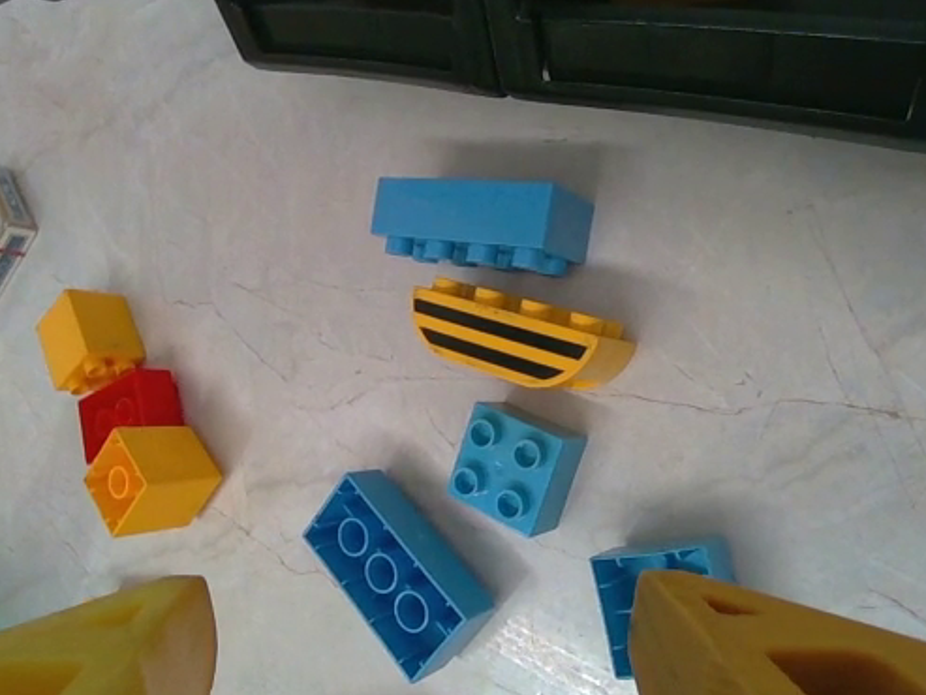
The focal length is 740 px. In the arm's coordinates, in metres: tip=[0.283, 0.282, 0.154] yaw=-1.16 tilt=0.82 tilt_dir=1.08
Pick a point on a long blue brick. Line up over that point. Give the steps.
Long blue brick: pixel (399, 570)
Going straight down, the gripper lands at: (695, 519)
Gap right in the picture ≈ -0.089 m
Gap up in the picture ≈ -0.017 m
Picture right, in the arm's axes = (cos(yaw), sin(yaw)) = (cos(-1.16), sin(-1.16)) = (0.399, -0.917)
Picture up, in the arm's axes = (-sin(yaw), cos(yaw)) = (0.917, 0.399)
Move = gap right * picture right + gap up * picture up = -0.089 * (0.399, -0.917) + (-0.017) * (0.917, 0.399) = (-0.051, 0.075) m
Goal = tip + move = (0.283, 0.282) + (-0.051, 0.075) = (0.232, 0.357) m
Length of the move = sqrt((-0.051)^2 + 0.075^2) = 0.091 m
Lined up already (within 0.02 m)? 0.091 >= 0.02, so no
